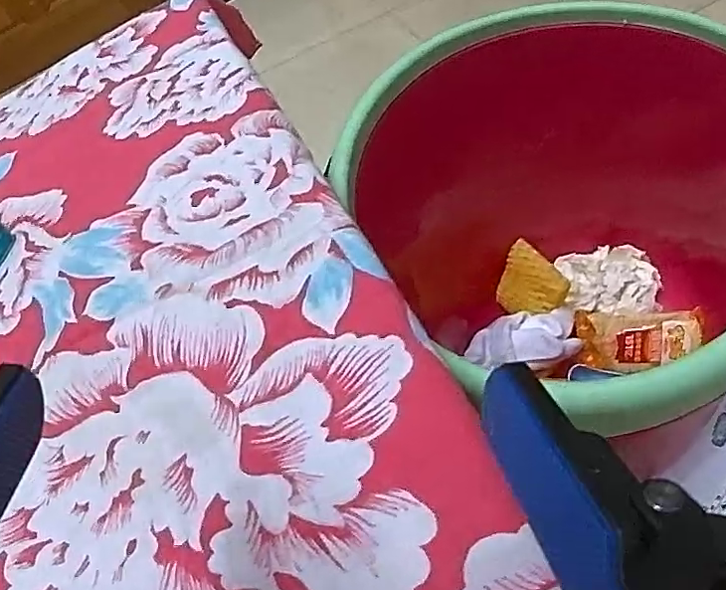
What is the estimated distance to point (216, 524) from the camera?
0.178 meters

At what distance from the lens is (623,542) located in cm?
7.3

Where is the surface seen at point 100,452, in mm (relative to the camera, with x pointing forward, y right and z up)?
(205, -93, -60)

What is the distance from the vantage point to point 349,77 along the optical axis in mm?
1244

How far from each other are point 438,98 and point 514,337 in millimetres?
184

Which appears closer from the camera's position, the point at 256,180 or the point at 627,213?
the point at 256,180

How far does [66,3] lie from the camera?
5.343 ft

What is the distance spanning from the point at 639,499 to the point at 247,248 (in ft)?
0.625

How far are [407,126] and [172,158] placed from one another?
0.429ft

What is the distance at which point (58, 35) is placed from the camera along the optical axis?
170.0cm

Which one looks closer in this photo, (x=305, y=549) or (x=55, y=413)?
(x=305, y=549)

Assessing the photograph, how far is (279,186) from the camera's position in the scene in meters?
0.258

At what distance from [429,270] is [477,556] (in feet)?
0.874

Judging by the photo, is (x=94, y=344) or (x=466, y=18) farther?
(x=466, y=18)

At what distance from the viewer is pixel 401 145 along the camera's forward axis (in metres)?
0.334

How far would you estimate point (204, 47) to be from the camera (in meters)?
0.358

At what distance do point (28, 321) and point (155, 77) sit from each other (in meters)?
0.185

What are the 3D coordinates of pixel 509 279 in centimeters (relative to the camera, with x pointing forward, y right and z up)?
(45.0, 11.0, 1.0)

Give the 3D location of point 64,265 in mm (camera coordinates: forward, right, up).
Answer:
(272, -144, 12)

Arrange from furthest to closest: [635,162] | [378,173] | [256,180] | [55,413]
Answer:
1. [635,162]
2. [378,173]
3. [256,180]
4. [55,413]

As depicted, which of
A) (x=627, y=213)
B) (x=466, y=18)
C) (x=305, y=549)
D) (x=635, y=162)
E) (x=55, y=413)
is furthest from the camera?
(x=466, y=18)

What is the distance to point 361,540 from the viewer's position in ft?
0.538

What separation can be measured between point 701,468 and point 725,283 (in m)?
0.131
